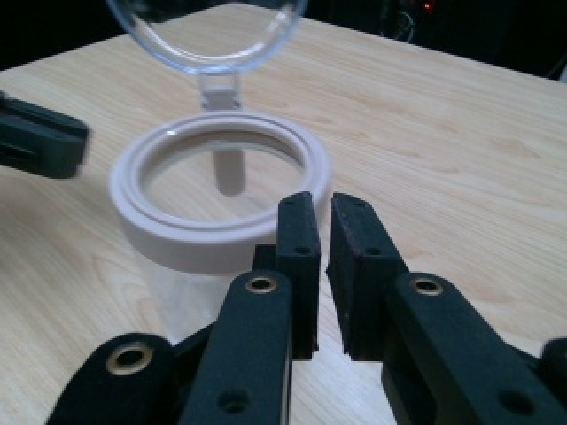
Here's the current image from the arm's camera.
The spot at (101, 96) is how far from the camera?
Its depth is about 38.1 centimeters.
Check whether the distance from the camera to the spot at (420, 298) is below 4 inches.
yes
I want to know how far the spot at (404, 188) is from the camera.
Roughly 27.6 centimeters.
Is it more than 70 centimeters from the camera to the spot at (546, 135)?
no
